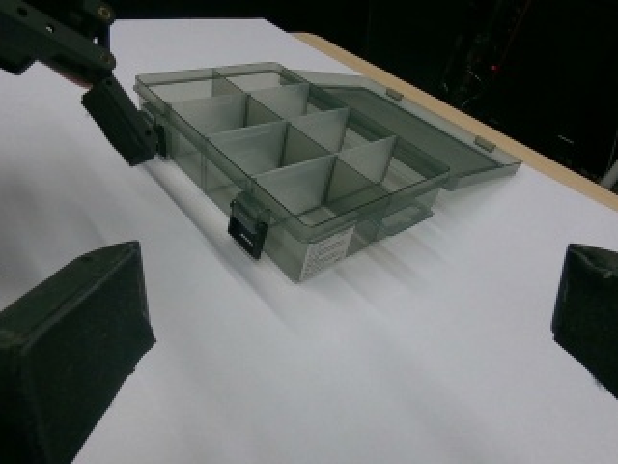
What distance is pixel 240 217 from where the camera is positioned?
0.229m

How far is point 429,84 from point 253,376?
5.763ft

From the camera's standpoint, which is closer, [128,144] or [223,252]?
[128,144]

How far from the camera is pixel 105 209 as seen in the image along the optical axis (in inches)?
9.85

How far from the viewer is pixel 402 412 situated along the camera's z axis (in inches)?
7.25

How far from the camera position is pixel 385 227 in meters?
0.230

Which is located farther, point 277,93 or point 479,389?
point 277,93

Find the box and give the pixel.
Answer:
(292, 153)

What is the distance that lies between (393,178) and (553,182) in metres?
0.172

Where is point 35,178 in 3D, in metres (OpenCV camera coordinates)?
(-0.169, -0.033, 0.261)

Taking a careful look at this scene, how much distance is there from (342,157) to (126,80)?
0.242 m

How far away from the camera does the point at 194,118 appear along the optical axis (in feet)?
0.967

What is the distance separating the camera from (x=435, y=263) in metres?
0.264

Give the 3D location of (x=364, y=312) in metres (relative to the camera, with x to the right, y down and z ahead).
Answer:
(0.029, 0.043, 0.224)

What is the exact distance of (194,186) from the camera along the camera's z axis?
0.927 ft

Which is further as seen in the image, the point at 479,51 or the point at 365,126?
the point at 479,51

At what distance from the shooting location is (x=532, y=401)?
0.653 feet

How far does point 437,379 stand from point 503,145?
14.31 inches
